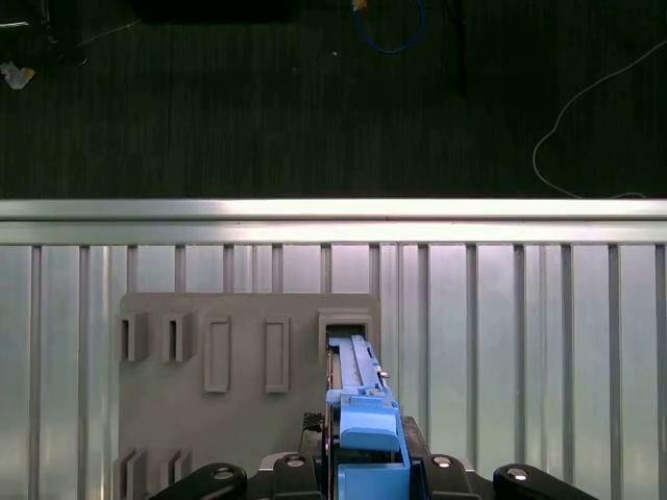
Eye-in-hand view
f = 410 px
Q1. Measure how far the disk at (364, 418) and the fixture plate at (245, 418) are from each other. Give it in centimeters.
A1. Around 22.6 cm, point to point.

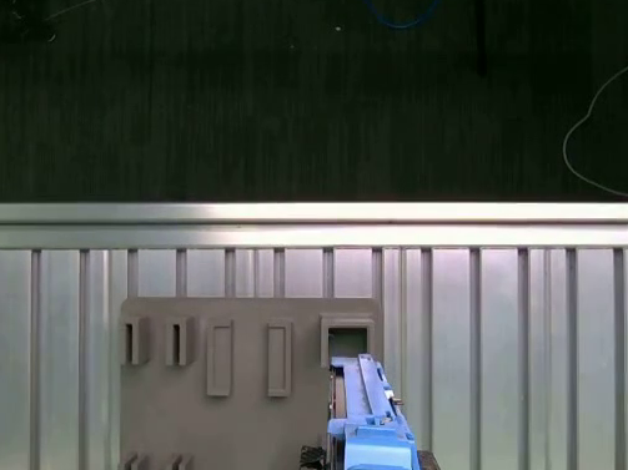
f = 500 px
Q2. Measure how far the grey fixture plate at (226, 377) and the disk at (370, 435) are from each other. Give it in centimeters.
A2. Around 27.1 cm, point to point.

